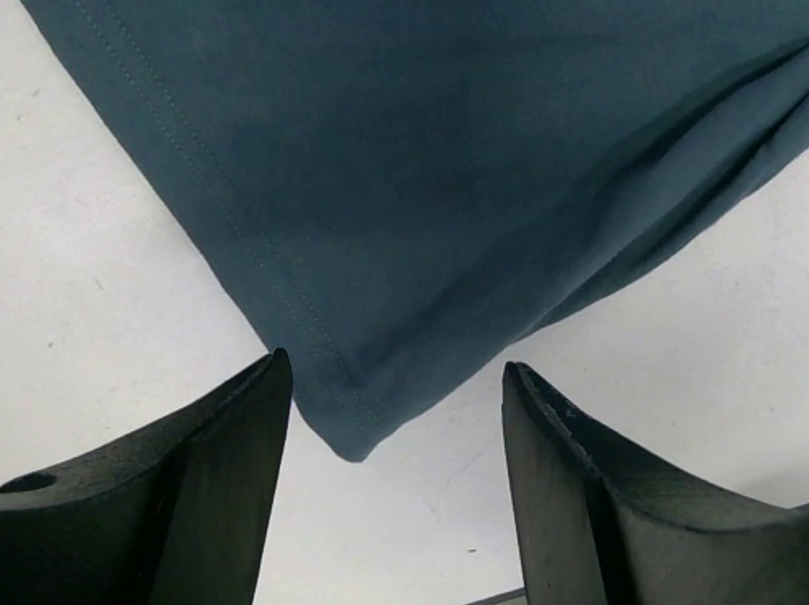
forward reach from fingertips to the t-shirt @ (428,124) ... 78 mm
